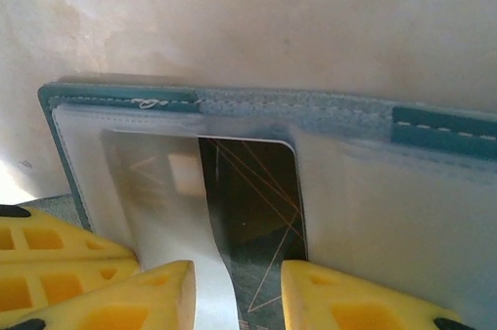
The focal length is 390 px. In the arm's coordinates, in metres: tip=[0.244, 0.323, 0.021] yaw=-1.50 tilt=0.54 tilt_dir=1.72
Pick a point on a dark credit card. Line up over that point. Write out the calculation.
Dark credit card: at (252, 187)
Going straight down, the gripper lands at: (251, 262)
Gap right in the image ≈ 0.000 m
Gap up in the image ≈ 0.022 m
Image right, in the arm's axes = (cos(yaw), sin(yaw)) = (cos(-1.50), sin(-1.50)) = (0.071, -0.997)
Image up, in the arm's axes = (-sin(yaw), cos(yaw)) = (0.997, 0.071)
Move = gap right × image right + gap up × image up = 0.000 × (0.071, -0.997) + 0.022 × (0.997, 0.071) = (0.022, 0.002) m
New position = tip + move = (0.244, 0.323) + (0.022, 0.002) = (0.266, 0.325) m
Distance to move = √(0.022² + 0.002²) = 0.022 m
Lined up before moving (within 0.02 m)? 0.022 ≥ 0.02, so no
